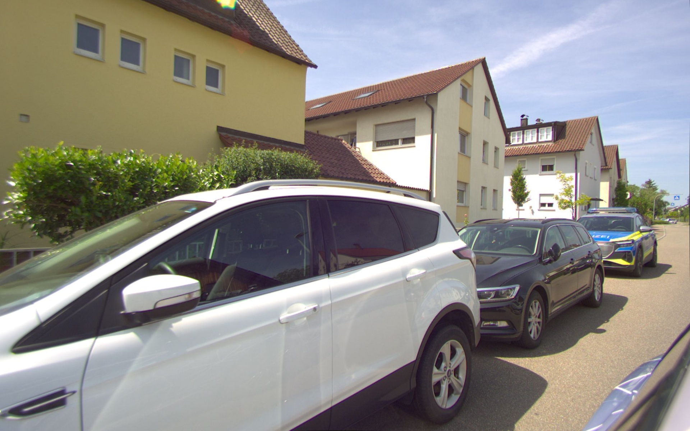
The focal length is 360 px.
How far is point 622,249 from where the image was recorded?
8.71 meters

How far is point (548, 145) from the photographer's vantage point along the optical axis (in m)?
29.5

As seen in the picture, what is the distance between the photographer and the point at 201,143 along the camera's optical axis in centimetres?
978

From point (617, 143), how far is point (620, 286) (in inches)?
1787

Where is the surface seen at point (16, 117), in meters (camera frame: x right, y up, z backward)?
(-6.44, 1.80, -7.09)

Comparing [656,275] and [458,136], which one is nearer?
[656,275]

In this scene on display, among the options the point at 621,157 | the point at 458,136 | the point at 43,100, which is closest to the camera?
the point at 43,100

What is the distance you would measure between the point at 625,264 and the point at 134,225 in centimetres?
1063

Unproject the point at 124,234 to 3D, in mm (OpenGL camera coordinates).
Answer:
(-965, -100, -1598)

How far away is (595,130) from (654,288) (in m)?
30.2

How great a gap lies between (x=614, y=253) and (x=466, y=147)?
12.0 meters

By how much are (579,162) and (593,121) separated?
16.3 feet

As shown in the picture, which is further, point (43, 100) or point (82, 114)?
point (82, 114)

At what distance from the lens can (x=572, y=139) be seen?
28732mm

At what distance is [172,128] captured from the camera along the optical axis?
9.22 metres

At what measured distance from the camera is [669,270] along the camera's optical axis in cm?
981

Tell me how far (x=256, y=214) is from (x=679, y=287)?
9.57m

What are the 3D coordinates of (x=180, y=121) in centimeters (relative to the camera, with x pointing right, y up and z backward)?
(-420, 226, -936)

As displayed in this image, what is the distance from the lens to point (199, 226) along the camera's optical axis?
1505 mm

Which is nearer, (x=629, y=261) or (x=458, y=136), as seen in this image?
(x=629, y=261)

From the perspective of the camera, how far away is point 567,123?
31.7 meters

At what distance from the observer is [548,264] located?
4590mm

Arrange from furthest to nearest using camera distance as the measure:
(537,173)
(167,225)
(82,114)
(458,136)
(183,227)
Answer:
(537,173) → (458,136) → (82,114) → (167,225) → (183,227)
